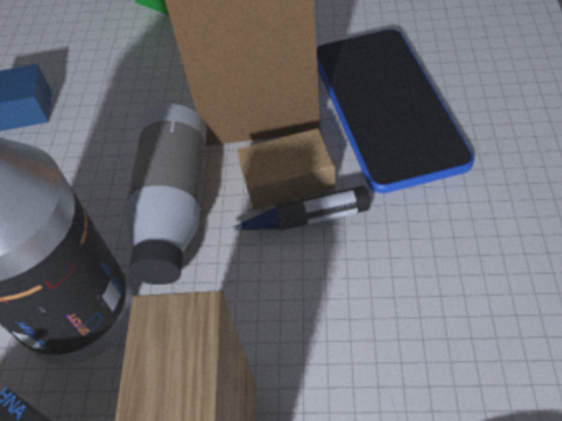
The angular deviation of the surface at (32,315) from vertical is 0 deg.
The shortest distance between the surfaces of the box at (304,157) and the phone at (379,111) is 2.1 centimeters.
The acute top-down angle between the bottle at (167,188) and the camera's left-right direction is 90 deg.
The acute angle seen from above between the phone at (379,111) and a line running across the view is 76 deg.
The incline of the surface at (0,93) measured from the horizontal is 0 deg.
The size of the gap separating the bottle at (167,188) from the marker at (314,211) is 1.9 centimeters.
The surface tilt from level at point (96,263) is 90 deg.
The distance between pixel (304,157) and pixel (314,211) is 3.8 centimeters.
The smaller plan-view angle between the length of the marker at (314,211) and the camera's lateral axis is 12 deg.
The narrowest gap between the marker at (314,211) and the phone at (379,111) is 0.7 centimeters.
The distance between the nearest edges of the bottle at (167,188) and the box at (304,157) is 2.2 centimeters.
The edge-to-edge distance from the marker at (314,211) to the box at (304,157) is 0.8 centimeters.
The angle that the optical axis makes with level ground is 54 deg.
